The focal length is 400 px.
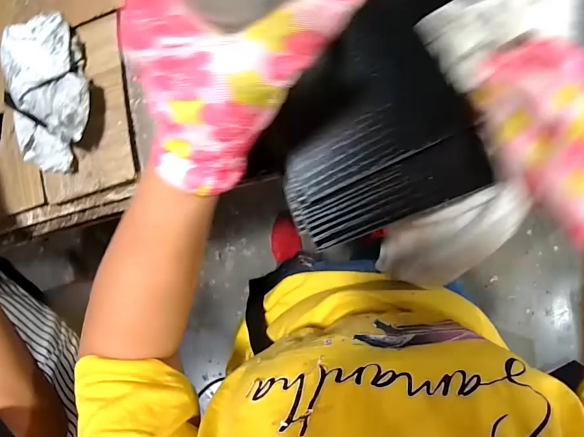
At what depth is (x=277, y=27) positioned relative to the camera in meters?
0.133

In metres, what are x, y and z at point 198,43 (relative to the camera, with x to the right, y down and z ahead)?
(-0.038, -0.066, 0.141)

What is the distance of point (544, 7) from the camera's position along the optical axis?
8.00 inches

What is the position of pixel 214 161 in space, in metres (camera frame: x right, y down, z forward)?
(-0.038, -0.027, 0.190)

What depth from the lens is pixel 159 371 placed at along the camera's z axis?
26.4 cm

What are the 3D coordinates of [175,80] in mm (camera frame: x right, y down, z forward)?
(-49, -55, 152)

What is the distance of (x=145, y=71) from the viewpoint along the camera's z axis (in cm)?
15.2

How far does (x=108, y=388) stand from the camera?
233 mm

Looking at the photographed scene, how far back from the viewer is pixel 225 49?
0.141 meters

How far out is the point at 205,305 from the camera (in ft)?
4.153

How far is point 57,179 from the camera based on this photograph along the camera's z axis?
0.412 metres

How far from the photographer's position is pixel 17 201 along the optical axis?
0.417 m
